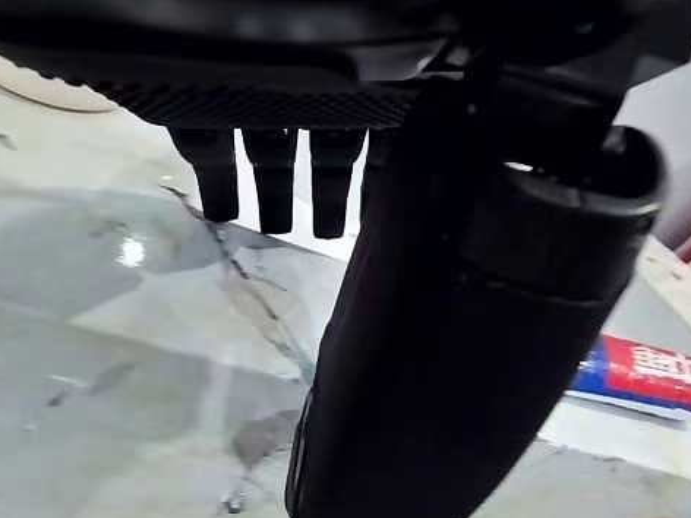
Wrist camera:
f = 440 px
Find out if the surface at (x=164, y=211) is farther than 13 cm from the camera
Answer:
yes
